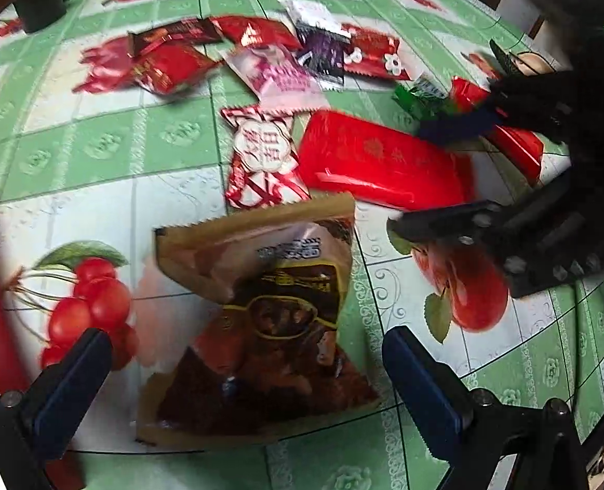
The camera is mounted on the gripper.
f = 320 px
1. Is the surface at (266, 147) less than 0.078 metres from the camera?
No
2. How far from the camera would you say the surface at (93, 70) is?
Approx. 18.3 centimetres
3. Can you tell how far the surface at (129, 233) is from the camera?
Approx. 13.7 centimetres
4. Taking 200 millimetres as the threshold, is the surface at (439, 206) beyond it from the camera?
No
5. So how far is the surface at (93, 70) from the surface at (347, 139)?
Approx. 20.1 centimetres
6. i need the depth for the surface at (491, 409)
Approx. 6.5 centimetres
